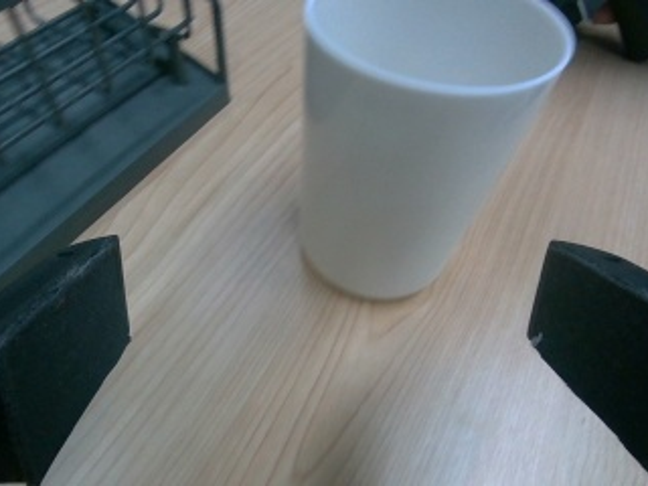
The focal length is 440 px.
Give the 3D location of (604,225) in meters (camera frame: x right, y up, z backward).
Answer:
(0.136, 0.008, -0.225)

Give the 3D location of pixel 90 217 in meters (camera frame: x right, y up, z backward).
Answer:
(-0.107, 0.012, -0.191)

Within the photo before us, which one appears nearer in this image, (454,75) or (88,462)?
(88,462)

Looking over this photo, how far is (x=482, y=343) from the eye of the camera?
179 mm

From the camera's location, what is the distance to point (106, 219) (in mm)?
197

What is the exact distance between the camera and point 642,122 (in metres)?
0.28

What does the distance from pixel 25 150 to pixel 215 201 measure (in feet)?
0.28

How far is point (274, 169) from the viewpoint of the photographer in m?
0.23

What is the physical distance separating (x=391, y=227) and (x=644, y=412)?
0.08 m

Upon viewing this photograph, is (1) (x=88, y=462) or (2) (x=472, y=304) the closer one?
(1) (x=88, y=462)

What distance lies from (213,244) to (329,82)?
10.4 cm

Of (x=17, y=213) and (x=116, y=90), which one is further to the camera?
(x=116, y=90)

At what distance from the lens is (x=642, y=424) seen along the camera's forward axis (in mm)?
74

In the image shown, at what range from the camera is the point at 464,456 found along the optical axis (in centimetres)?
15.2

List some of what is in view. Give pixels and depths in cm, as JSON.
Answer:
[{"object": "cup", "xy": [414, 152], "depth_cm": 11.9}]

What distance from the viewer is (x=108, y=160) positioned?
0.649 feet

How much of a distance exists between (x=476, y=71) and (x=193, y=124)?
14.6 cm

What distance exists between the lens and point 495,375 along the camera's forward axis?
171 millimetres
